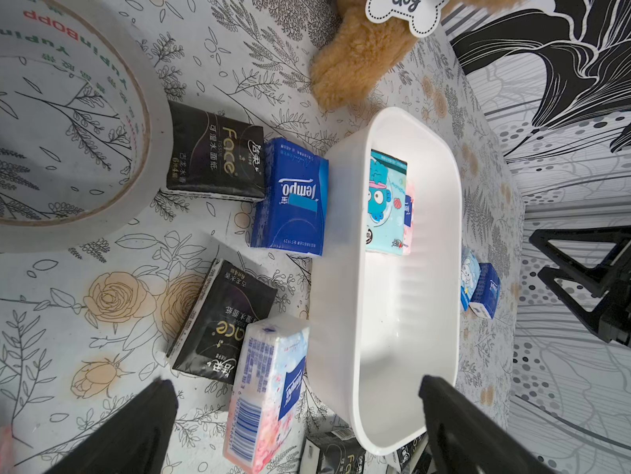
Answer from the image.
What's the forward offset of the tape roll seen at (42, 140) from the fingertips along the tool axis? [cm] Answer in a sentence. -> Only counting the approach direction, the tape roll seen at (42, 140) is forward of the fingertip plane by 7.5 cm.
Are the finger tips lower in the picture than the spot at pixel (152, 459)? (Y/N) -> N.
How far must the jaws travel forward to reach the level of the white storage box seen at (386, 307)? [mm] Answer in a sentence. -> Measured along the approach axis, the fingertips are short of the white storage box seen at (386, 307) by 175 mm.
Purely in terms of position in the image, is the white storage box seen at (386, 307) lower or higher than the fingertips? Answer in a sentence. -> In the image, the white storage box seen at (386, 307) appears higher than the fingertips.
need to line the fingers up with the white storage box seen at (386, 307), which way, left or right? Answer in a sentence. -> With the gripper as reference, the white storage box seen at (386, 307) sits to the right.
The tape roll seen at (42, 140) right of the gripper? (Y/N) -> N
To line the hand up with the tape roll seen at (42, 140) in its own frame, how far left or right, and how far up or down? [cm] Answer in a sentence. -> The alignment correction needed for the tape roll seen at (42, 140) in the tool frame is 12.3 cm to the left and 6.9 cm up.
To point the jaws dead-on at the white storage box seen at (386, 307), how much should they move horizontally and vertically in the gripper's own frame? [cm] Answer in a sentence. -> To center the white storage box seen at (386, 307) on the tool axis, the gripper moves 10.7 cm to the right and 11.3 cm down.
